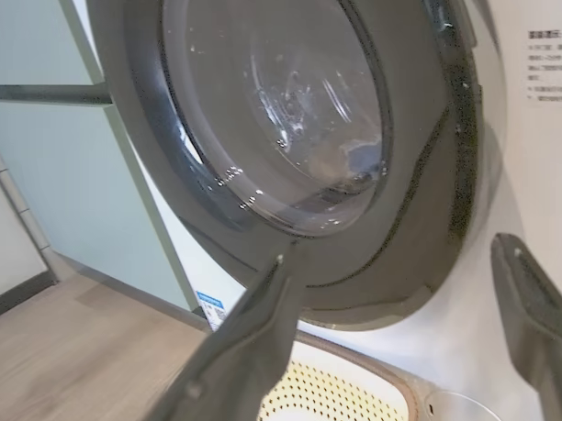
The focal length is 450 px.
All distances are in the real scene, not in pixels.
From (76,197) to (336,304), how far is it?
63.0 cm

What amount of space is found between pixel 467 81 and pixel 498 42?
42 mm

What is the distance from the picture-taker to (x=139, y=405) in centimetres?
83.6

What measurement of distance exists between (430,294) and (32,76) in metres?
0.711

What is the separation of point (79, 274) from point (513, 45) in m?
1.268

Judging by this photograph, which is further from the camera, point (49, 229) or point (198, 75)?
point (49, 229)

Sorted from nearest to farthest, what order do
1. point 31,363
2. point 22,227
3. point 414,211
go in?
point 414,211 < point 31,363 < point 22,227

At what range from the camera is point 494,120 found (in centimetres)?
30.0

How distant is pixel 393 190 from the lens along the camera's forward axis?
357mm

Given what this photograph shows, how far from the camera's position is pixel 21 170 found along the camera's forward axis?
3.518 feet

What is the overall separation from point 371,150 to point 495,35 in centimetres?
15.8

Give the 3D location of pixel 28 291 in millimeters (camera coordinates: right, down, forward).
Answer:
(-605, 197, 1288)

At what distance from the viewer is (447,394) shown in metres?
0.490

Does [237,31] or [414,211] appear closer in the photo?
[414,211]

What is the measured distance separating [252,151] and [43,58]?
38.1 cm

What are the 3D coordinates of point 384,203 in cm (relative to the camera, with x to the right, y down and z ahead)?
(8.5, -0.6, 37.4)

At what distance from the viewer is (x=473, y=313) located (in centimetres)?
40.2

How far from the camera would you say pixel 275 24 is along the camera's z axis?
0.416 m

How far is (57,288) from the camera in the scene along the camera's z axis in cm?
128.5

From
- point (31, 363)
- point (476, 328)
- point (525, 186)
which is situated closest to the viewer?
point (525, 186)

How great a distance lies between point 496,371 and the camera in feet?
1.382

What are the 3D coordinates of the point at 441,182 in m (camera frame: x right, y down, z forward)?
(0.112, -0.019, 0.306)

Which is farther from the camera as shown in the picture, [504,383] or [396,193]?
[504,383]
